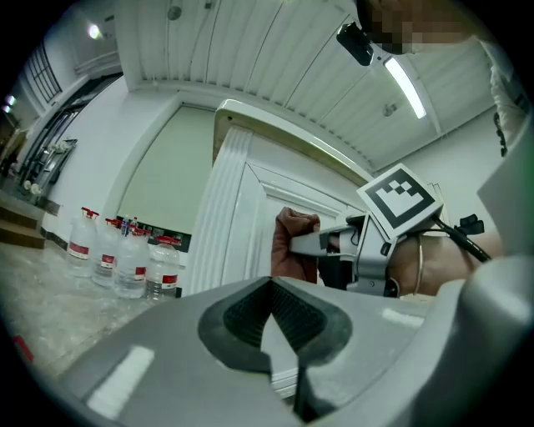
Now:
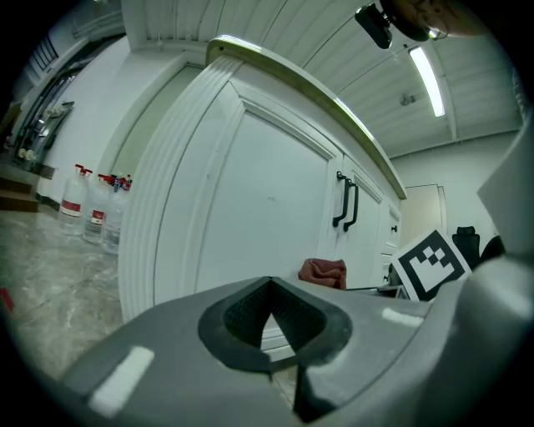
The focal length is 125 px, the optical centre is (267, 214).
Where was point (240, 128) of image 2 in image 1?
[266, 215]
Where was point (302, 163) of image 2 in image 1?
hidden
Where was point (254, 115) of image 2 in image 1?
[274, 197]
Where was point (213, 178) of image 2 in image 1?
[254, 269]
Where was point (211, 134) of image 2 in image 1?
[245, 230]
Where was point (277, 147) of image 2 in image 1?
hidden
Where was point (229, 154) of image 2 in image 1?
[261, 244]
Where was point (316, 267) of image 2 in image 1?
hidden
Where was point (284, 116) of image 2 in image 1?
[297, 191]
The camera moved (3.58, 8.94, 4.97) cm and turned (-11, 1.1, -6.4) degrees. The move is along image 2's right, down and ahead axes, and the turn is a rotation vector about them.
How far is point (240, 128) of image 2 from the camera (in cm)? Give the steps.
In image 1: (266, 215)
Lens distortion: too large to triangulate
Depth by eye ≈ 16.4 cm
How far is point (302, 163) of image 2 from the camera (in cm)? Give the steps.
In image 1: hidden, so can't triangulate
Depth by eye ≈ 21.2 cm
